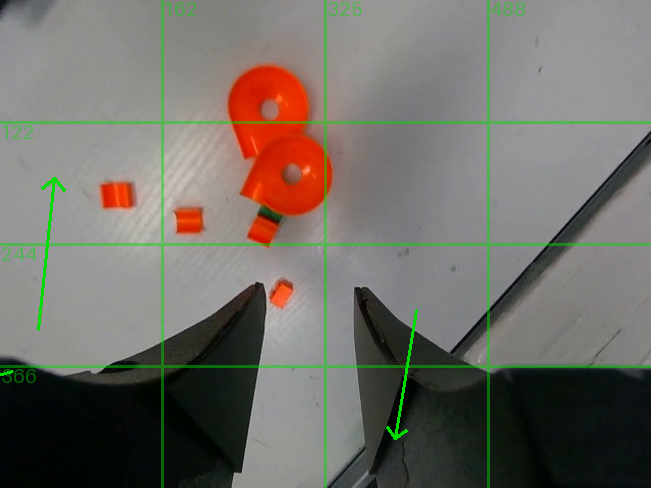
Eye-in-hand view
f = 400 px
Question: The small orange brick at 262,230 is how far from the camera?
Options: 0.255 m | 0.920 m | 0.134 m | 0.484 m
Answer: 0.255 m

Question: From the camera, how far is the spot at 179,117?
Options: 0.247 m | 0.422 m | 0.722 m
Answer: 0.247 m

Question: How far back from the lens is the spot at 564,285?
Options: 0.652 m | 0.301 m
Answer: 0.301 m

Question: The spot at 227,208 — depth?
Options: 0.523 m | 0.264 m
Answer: 0.264 m

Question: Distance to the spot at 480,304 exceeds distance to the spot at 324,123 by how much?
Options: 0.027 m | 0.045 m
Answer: 0.045 m

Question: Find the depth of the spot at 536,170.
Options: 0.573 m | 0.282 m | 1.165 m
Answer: 0.282 m

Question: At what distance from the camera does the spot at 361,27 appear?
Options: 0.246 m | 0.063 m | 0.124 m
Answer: 0.246 m

